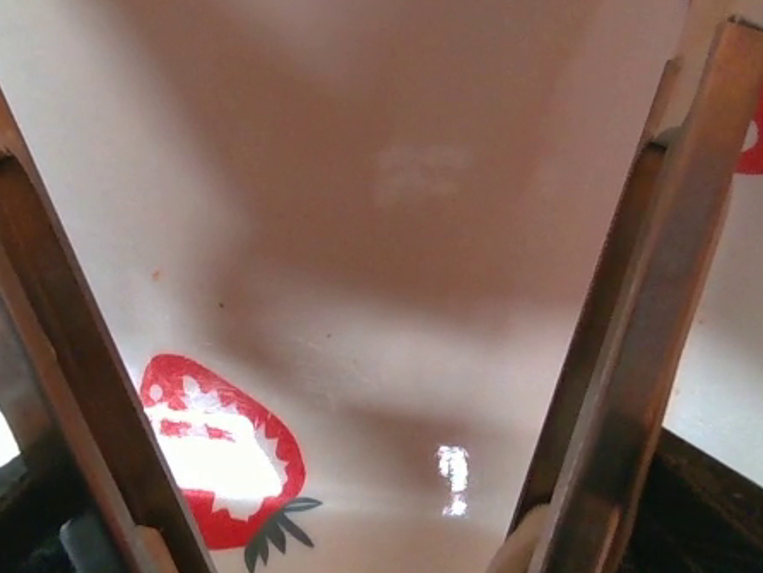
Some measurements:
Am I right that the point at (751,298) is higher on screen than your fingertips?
Yes.

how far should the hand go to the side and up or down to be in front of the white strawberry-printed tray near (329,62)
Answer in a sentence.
Move the gripper 0.4 centimeters to the left and 4.7 centimeters up.

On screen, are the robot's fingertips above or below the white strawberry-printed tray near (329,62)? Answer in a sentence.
In the photo, the robot's fingertips are below the white strawberry-printed tray near (329,62).

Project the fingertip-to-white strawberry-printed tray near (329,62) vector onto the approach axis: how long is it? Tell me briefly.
3.9 centimeters ahead.

